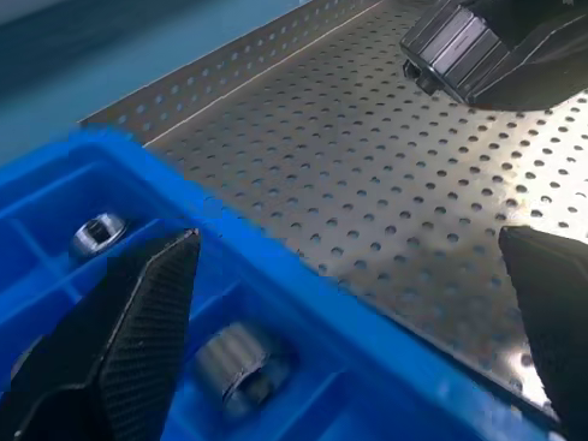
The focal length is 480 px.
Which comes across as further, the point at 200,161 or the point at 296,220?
the point at 200,161

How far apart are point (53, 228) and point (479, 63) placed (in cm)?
21.0

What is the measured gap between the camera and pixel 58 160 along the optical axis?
234 mm

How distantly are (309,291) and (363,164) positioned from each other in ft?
0.496

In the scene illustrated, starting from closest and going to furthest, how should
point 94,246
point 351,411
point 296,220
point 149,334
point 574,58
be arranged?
point 149,334 → point 574,58 → point 351,411 → point 94,246 → point 296,220

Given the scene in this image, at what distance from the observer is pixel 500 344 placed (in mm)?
205

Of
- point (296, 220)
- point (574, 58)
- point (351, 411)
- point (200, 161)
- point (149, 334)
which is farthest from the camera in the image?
point (200, 161)

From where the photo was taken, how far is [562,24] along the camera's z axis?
0.144 m

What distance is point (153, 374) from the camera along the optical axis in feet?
0.257

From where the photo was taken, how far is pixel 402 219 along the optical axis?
0.267 meters

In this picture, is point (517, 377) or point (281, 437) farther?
point (517, 377)

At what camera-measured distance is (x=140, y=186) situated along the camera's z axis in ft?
0.745

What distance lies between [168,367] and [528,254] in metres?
0.071

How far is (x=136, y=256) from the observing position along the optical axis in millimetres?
86

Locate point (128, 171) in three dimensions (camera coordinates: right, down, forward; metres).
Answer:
(-0.082, -0.024, 0.231)

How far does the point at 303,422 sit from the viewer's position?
0.163 metres

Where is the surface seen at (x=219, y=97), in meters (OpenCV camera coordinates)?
(-0.059, -0.097, 0.370)

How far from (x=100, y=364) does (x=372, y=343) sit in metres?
0.107

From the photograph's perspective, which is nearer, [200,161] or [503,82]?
[503,82]

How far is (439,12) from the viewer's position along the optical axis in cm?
15.8

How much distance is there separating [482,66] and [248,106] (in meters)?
0.237

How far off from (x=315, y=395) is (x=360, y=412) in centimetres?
2.4

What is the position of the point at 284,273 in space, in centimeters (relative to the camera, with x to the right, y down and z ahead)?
(-0.4, 2.0, 17.8)
